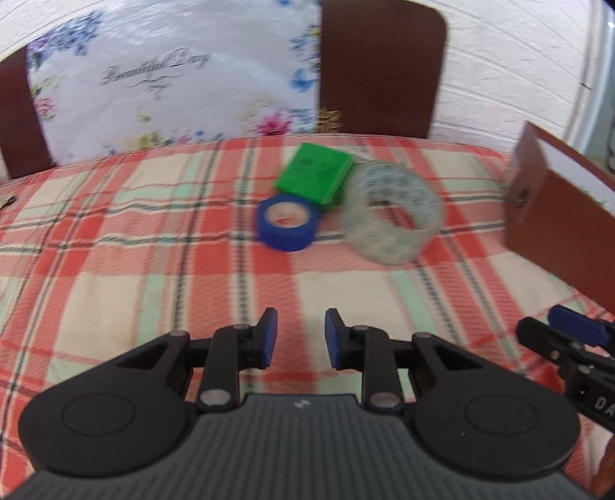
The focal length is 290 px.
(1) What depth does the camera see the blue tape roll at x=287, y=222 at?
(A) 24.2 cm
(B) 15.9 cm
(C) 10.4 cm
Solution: (A) 24.2 cm
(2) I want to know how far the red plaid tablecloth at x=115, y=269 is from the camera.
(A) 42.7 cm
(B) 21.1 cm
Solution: (B) 21.1 cm
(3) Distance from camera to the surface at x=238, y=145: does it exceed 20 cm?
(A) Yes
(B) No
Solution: (A) Yes
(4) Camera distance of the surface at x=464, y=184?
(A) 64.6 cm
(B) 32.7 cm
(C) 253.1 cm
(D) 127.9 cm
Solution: (B) 32.7 cm
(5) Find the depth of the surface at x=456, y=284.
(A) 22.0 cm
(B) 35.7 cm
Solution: (A) 22.0 cm
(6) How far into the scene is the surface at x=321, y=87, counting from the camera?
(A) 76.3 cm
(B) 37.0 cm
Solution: (B) 37.0 cm
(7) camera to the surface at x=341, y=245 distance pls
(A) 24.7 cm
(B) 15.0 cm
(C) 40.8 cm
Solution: (A) 24.7 cm
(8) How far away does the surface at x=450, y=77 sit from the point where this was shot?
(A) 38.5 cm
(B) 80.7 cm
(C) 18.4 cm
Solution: (A) 38.5 cm
